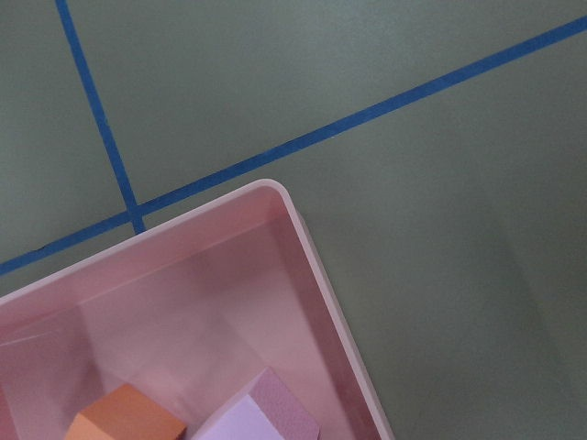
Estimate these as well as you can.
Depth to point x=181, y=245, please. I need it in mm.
317 mm
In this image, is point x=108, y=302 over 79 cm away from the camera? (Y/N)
N
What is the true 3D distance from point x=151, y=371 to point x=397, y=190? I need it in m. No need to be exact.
0.25 m
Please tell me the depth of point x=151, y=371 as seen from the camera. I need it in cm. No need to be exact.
36 cm
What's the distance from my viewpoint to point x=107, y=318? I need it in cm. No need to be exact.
37 cm
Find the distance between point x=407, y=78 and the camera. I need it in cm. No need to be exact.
34 cm
